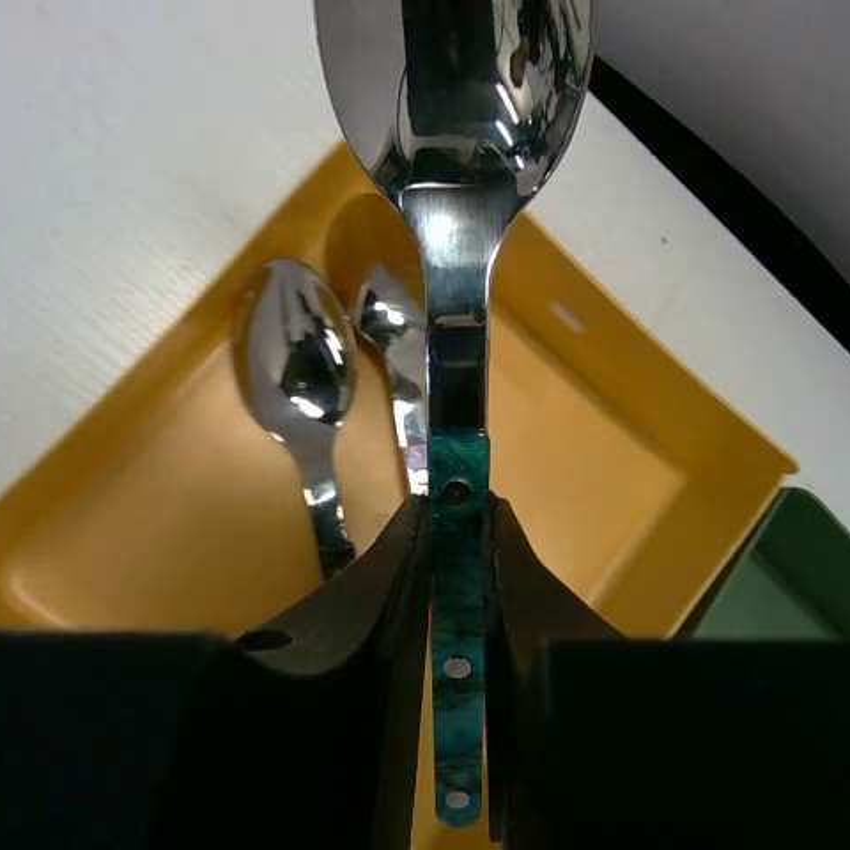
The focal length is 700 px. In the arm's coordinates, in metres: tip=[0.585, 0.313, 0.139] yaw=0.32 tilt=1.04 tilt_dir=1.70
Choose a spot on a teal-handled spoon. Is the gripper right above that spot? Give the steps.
Teal-handled spoon: at (454, 108)
Spot straight below the gripper: (459, 512)
Gap right in the image ≈ -0.015 m
Gap up in the image ≈ 0.061 m
Image right, in the arm's axes = (cos(yaw), sin(yaw)) = (cos(0.32), sin(0.32)) = (0.949, 0.315)
Image up, in the arm's axes = (-sin(yaw), cos(yaw)) = (-0.315, 0.949)
Move = gap right × image right + gap up × image up = -0.015 × (0.949, 0.315) + 0.061 × (-0.315, 0.949) = (-0.033, 0.053) m
Goal = tip + move = (0.585, 0.313) + (-0.033, 0.053) = (0.552, 0.366) m
Distance to move = √((-0.033)² + 0.053²) = 0.062 m
Lined up (within 0.02 m)? 0.062 ≥ 0.02, so no
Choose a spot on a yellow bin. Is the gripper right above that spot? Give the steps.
Yellow bin: at (629, 443)
Spot straight below the gripper: (459, 512)
Gap right in the image ≈ 0.105 m
Gap up in the image ≈ 0.031 m
Image right, in the arm's axes = (cos(yaw), sin(yaw)) = (cos(0.32), sin(0.32)) = (0.949, 0.315)
Image up, in the arm's axes = (-sin(yaw), cos(yaw)) = (-0.315, 0.949)
Move = gap right × image right + gap up × image up = 0.105 × (0.949, 0.315) + 0.031 × (-0.315, 0.949) = (0.090, 0.062) m
Goal = tip + move = (0.585, 0.313) + (0.090, 0.062) = (0.675, 0.375) m
Distance to move = √(0.090² + 0.062²) = 0.109 m
Lined up (within 0.02 m)? 0.109 ≥ 0.02, so no
